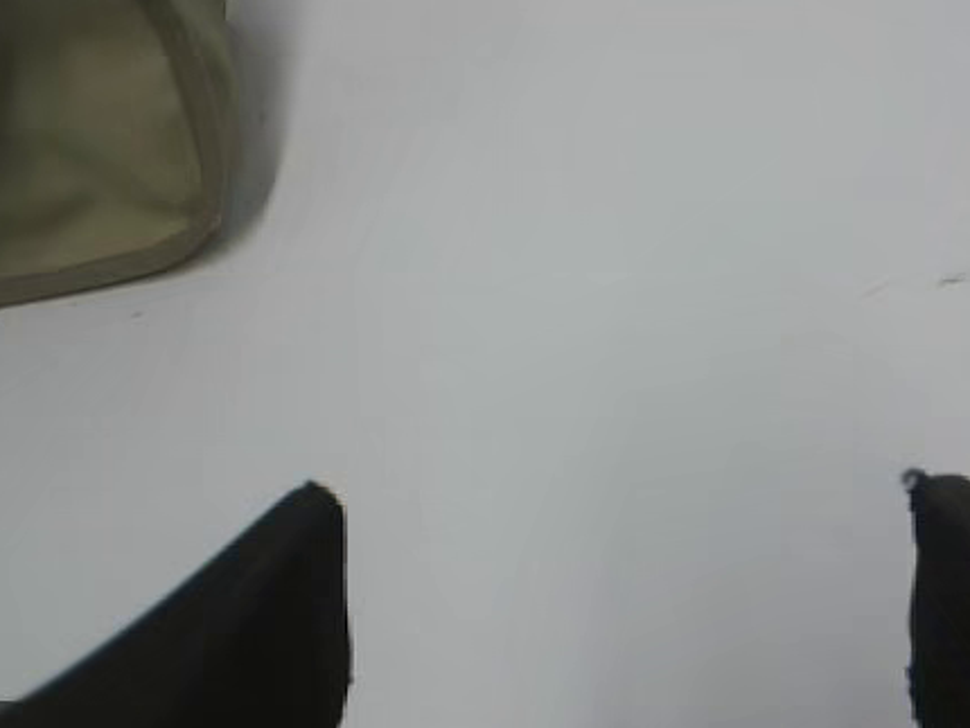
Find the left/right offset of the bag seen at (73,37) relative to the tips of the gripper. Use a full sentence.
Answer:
I need to move sideways to line up with the bag seen at (73,37), and the move is 17.5 centimetres to the left.
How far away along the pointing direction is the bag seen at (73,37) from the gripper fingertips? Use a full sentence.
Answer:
In the pointing direction, the distance still to close between the jaws and the bag seen at (73,37) is 27.6 centimetres.
